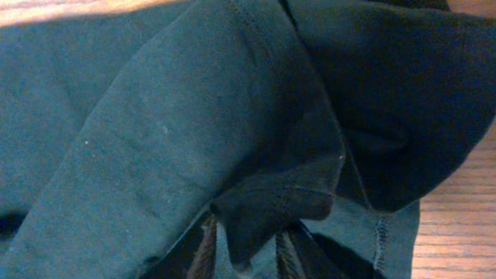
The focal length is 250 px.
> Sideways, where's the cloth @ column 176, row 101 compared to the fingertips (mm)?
35 mm to the left
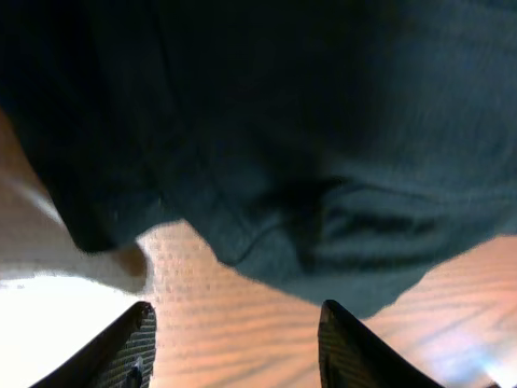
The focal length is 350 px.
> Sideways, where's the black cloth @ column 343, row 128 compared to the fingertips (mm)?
28 mm to the right
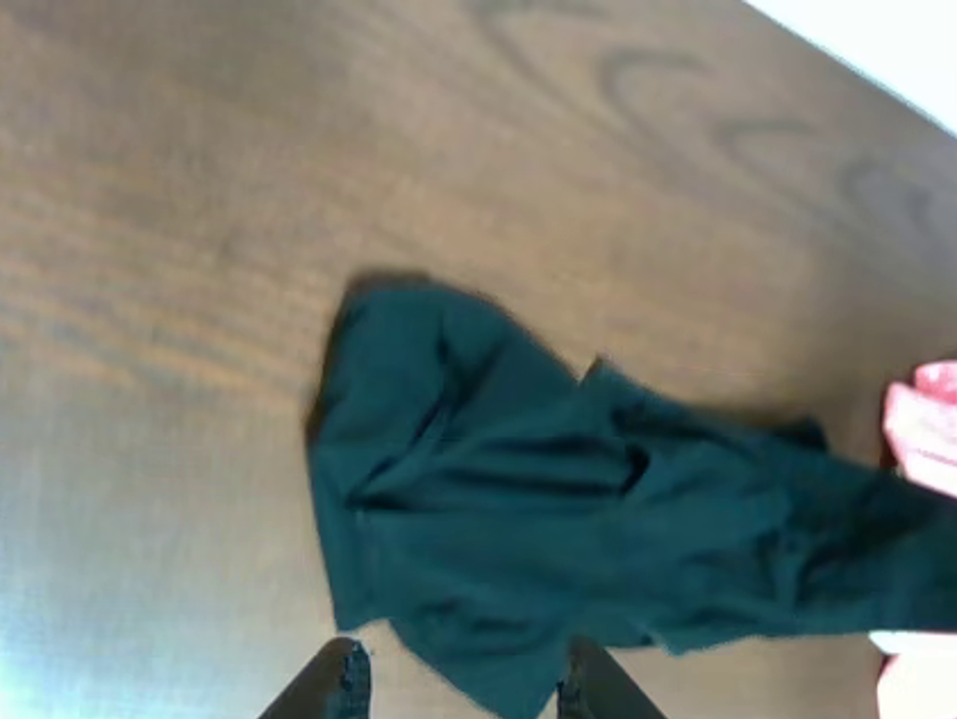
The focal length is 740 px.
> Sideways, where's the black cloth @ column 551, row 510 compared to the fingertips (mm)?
57 mm to the right
